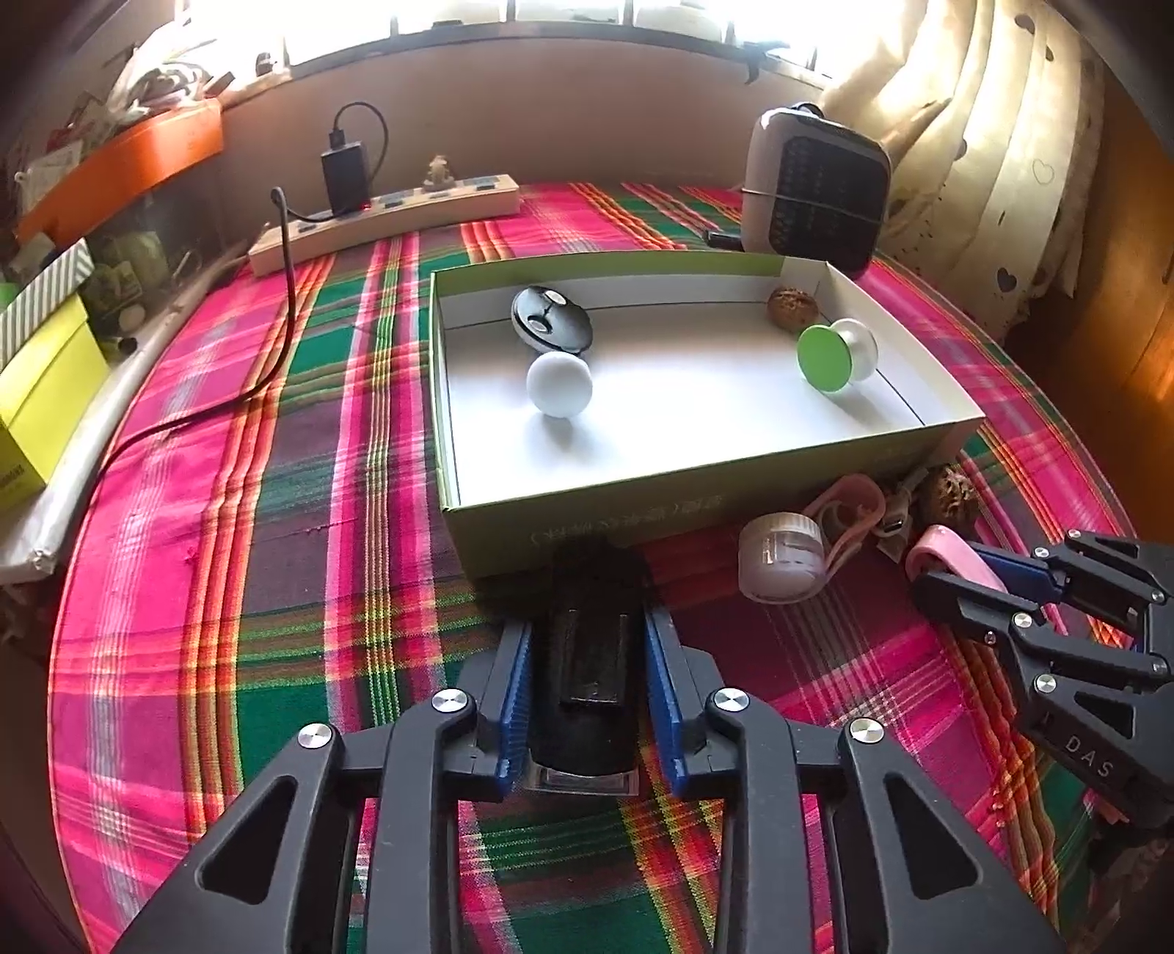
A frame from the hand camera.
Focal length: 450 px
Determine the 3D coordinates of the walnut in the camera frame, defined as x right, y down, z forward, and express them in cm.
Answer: (11.4, -10.7, 21.5)
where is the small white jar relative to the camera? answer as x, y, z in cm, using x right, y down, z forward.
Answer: (5.3, 1.6, 11.6)
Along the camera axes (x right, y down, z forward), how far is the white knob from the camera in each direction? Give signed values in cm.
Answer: (-1.0, -4.1, 16.0)
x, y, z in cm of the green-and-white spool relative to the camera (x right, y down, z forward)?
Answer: (11.7, -6.5, 18.0)
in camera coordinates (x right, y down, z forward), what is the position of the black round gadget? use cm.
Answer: (-1.5, -7.9, 18.6)
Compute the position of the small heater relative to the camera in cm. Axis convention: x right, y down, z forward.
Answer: (15.9, -21.4, 23.1)
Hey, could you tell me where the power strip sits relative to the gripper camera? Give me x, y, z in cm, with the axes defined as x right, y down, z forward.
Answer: (-17.1, -23.6, 29.8)
